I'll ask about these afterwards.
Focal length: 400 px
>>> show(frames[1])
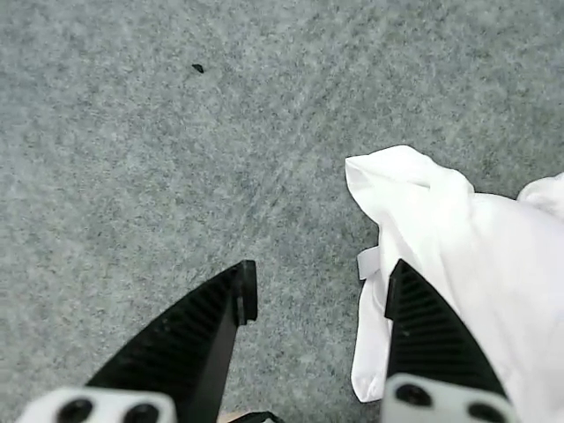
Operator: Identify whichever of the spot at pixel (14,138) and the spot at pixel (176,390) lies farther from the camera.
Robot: The spot at pixel (14,138).
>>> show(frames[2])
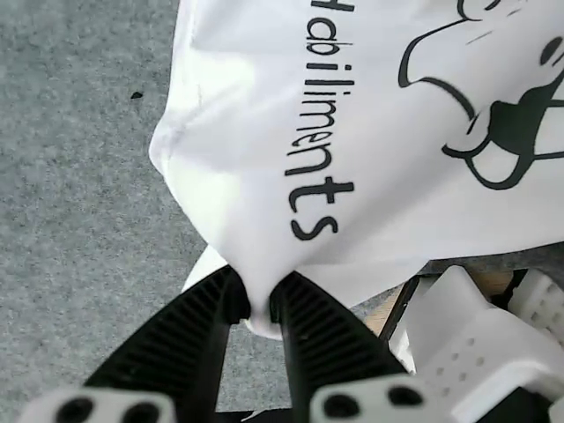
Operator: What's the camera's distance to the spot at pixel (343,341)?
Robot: About 3.7 in.
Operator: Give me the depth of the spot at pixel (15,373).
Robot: About 12.4 in.
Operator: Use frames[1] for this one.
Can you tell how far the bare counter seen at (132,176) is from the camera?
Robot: About 8.4 in.
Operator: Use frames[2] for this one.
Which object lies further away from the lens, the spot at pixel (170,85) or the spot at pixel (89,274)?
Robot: The spot at pixel (89,274).
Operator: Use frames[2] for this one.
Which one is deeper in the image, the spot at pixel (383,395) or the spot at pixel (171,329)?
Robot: The spot at pixel (171,329).
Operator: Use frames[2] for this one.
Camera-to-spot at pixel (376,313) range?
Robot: About 9.2 in.
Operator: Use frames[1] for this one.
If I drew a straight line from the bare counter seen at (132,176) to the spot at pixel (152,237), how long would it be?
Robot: About 1.3 in.
